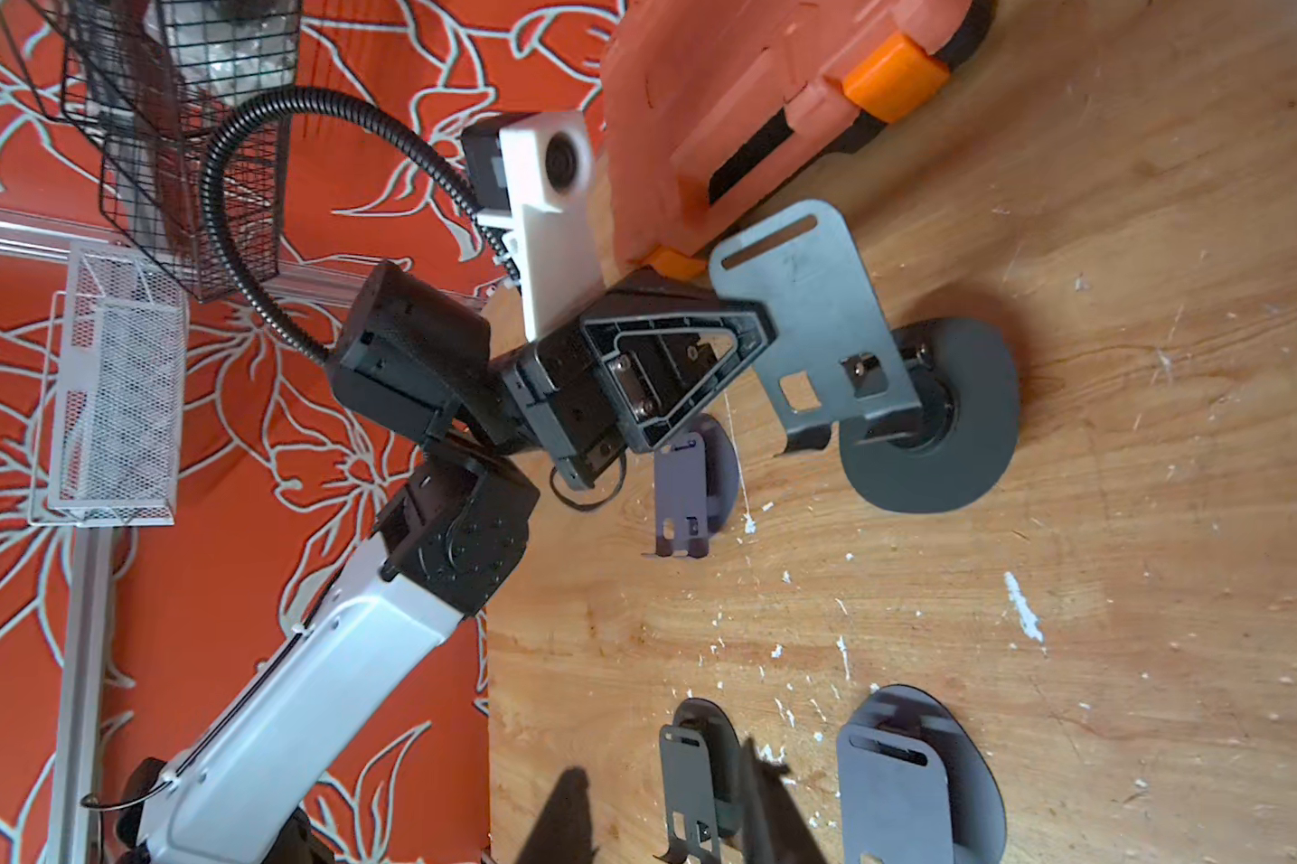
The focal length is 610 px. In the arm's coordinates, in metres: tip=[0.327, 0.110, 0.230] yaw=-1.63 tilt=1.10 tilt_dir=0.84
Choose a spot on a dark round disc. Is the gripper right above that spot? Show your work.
Dark round disc: at (921, 479)
Spot straight below the gripper: (1184, 658)
Gap right in the picture ≈ -0.085 m
Gap up in the picture ≈ 0.064 m
Picture right, in the arm's axes = (cos(yaw), sin(yaw)) = (cos(-1.63), sin(-1.63)) = (-0.059, -0.998)
Picture up, in the arm's axes = (-sin(yaw), cos(yaw)) = (0.998, -0.059)
Move = gap right × picture right + gap up × picture up = -0.085 × (-0.059, -0.998) + 0.064 × (0.998, -0.059) = (0.069, 0.081) m
Goal = tip + move = (0.327, 0.110) + (0.069, 0.081) = (0.396, 0.191) m
Distance to move = √(0.069² + 0.081²) = 0.106 m
Lined up (within 0.02 m)? 0.106 ≥ 0.02, so no
